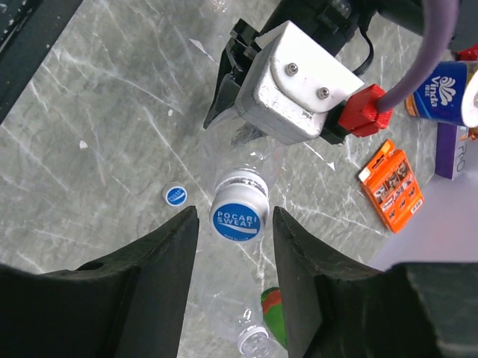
If the green bottle at (271, 300) is towed to the right on screen, is it being pulled toward the cap at (175, 193)? no
If someone meant to list the cap at (175, 193) and the green bottle at (271, 300) from right to left but mistakenly went left to right, which would they name first, the green bottle at (271, 300) or the cap at (175, 193)? the cap
If objects were handed over in order from the top of the image to the bottom, which of the green bottle at (271, 300) or the cap at (175, 193) would be handed over last? the green bottle
